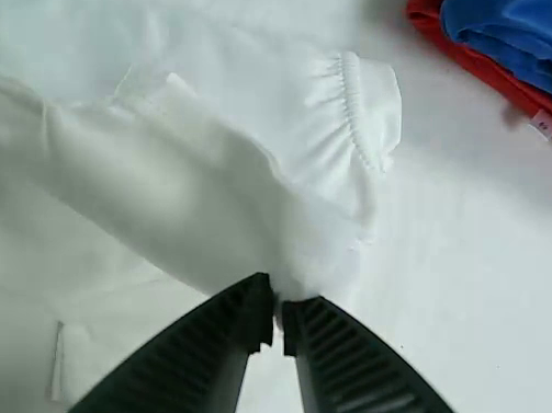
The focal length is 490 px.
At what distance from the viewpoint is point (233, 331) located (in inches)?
4.36

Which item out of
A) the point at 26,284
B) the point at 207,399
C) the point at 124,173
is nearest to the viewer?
the point at 207,399

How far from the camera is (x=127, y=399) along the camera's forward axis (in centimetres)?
8.8

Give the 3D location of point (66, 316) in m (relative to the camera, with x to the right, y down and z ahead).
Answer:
(-0.094, 0.049, 0.226)

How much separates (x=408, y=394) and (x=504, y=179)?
0.216 metres

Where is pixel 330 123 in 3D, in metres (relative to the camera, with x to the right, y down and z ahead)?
(0.027, -0.041, 0.240)

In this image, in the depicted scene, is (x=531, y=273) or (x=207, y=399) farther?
(x=531, y=273)

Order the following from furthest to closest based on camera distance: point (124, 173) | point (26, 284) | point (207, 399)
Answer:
point (26, 284) > point (124, 173) > point (207, 399)

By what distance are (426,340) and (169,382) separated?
19.0 cm

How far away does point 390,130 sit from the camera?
24.8 cm

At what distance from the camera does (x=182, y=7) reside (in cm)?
25.5

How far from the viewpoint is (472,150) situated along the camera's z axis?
270 millimetres

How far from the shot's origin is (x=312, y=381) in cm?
9.5

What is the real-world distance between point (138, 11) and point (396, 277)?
0.185m

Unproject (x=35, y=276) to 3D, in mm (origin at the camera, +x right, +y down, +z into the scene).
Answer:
(-106, 31, 224)

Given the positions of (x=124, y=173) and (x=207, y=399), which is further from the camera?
(x=124, y=173)

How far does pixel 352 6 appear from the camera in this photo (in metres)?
0.270

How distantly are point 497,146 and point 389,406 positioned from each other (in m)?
0.225

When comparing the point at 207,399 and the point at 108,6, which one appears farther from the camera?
the point at 108,6

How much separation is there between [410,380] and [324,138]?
16.0cm

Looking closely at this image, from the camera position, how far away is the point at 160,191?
6.62 inches

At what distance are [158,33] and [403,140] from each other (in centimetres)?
13.5

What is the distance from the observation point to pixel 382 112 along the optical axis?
24.6 centimetres
